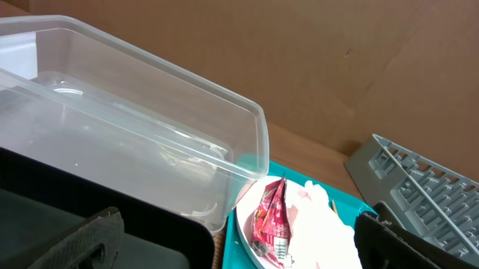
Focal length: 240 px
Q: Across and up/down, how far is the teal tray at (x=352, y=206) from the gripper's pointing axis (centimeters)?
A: 21.4 cm right and 25.6 cm down
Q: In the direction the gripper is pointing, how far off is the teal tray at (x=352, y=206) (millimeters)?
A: About 288 mm
